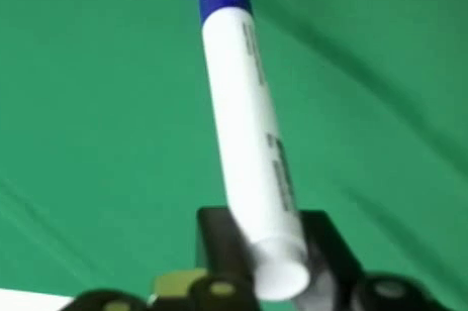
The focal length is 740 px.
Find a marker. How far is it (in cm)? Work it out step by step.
Pixel: (254, 164)
Edges: (216, 127), (274, 113)
Size in the image = √((274 − 216)² + (127 − 113)²) = 60 px
Actual size ≈ 1.4 cm
Distance = focal length × actual size ÷ size in the image = 740 × 1.4 ÷ 60 = 17.3 cm
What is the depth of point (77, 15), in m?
0.40
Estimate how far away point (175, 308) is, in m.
0.13
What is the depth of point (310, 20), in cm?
36.3
